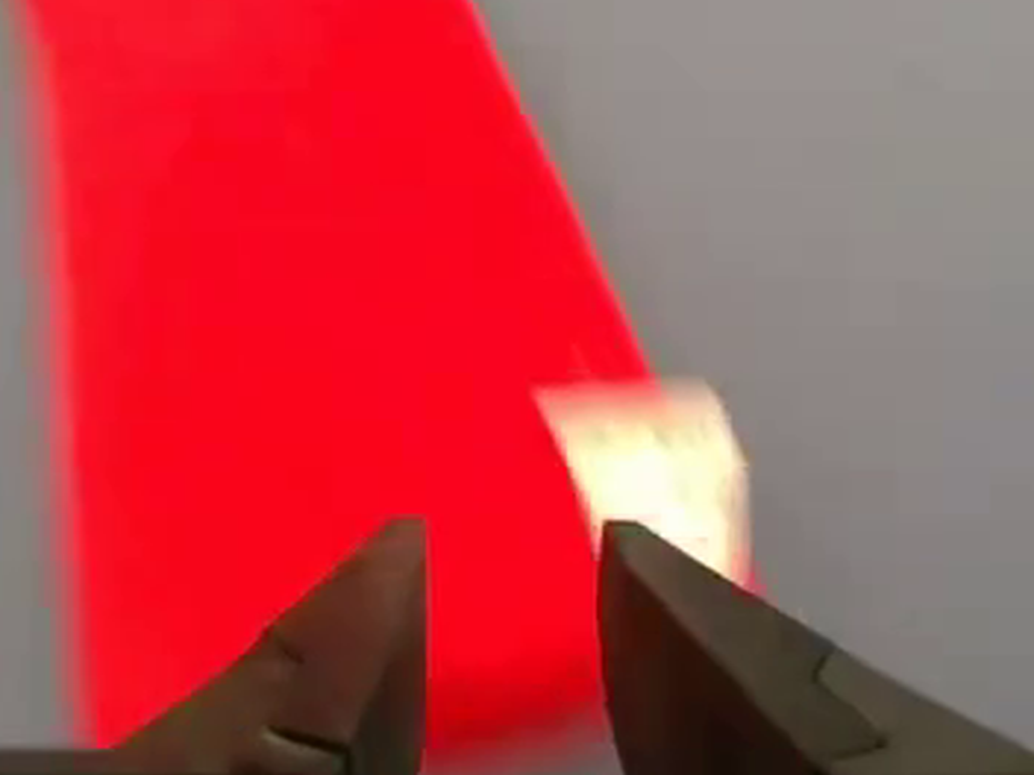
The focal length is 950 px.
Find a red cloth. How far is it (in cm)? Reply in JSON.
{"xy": [330, 286], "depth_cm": 21.4}
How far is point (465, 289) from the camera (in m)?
0.21
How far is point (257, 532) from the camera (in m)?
0.19
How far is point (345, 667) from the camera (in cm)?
6.8
